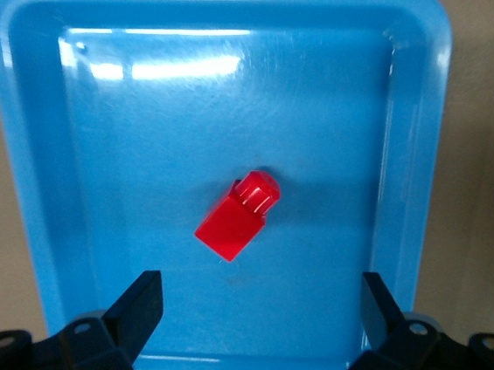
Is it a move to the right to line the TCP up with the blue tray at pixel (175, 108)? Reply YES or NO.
NO
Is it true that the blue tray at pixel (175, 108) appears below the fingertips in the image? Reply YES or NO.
NO
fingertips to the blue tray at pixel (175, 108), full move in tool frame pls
left by 0.060 m; up by 0.093 m; forward by 0.066 m
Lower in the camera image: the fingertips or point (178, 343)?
point (178, 343)
